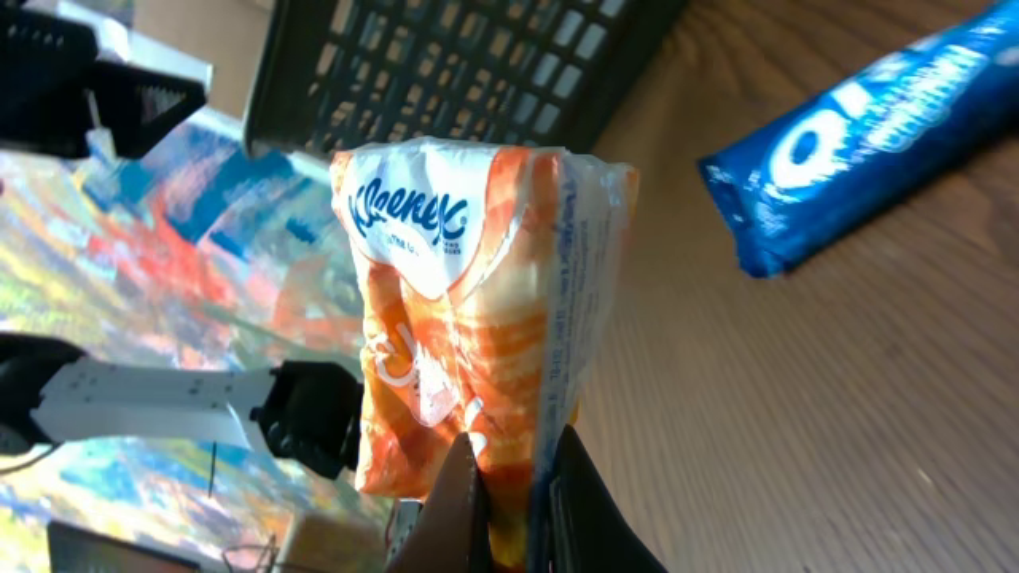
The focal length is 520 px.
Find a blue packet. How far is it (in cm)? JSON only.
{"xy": [808, 177], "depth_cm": 17.5}
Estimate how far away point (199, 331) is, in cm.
115.4
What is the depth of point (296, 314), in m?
1.137
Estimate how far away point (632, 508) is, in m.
0.237
